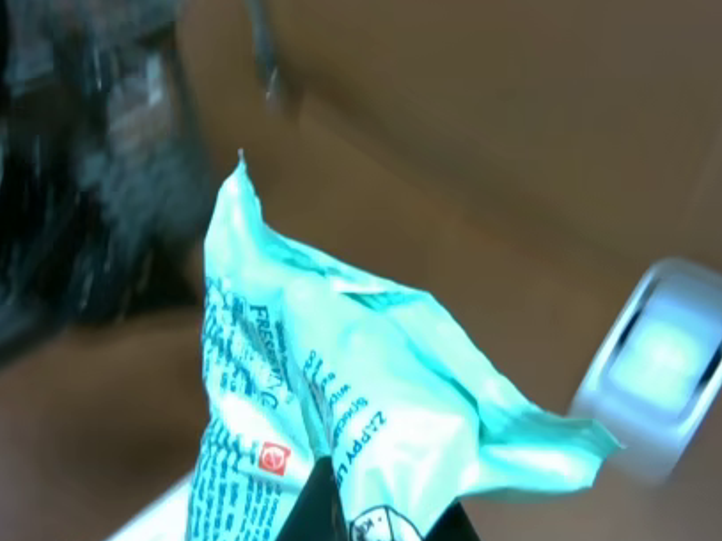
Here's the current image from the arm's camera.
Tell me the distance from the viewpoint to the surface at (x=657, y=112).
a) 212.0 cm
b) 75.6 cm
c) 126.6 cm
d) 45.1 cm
d)
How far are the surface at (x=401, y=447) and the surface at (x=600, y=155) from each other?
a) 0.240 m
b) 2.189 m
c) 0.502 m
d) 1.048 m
c)
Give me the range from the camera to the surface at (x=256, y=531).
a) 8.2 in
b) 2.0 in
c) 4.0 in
c)
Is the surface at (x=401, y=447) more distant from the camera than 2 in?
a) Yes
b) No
a)
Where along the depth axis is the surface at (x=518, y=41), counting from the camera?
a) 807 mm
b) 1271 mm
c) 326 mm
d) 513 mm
d)
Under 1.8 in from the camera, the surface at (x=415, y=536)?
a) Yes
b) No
b)
